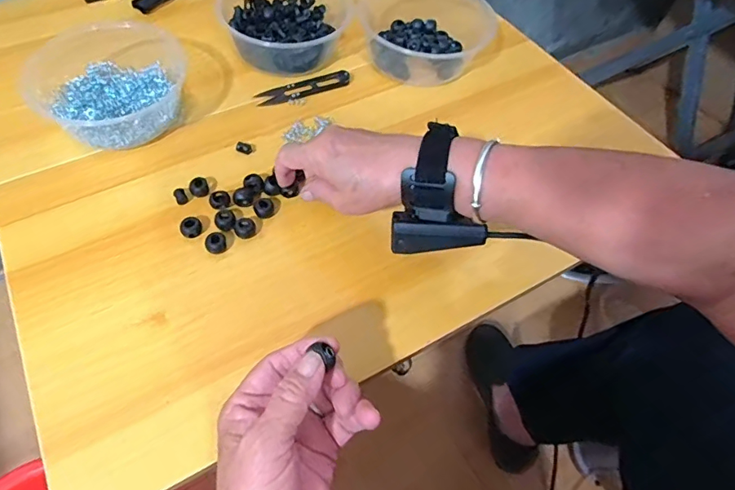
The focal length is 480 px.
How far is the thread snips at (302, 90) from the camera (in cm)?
50.6
